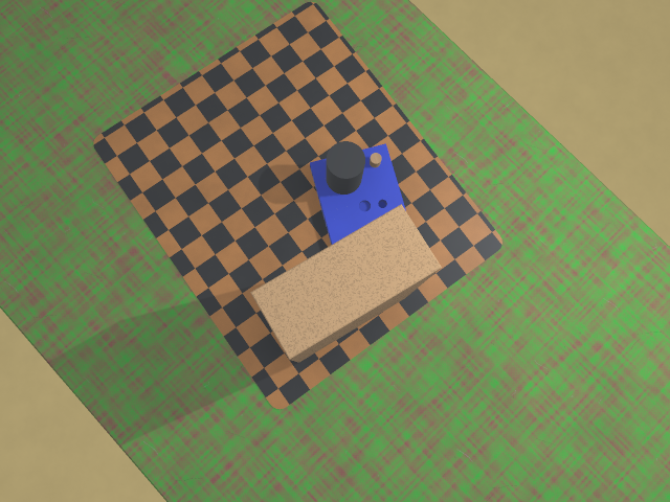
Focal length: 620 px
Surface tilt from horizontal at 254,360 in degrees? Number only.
0
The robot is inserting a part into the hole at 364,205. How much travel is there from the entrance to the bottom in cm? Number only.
0.5
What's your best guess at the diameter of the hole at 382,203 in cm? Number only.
1.0
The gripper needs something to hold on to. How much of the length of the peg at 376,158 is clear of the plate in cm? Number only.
1.4
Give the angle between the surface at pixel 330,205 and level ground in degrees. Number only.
0
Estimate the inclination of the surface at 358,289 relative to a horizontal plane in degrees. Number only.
0
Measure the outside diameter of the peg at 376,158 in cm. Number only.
1.3
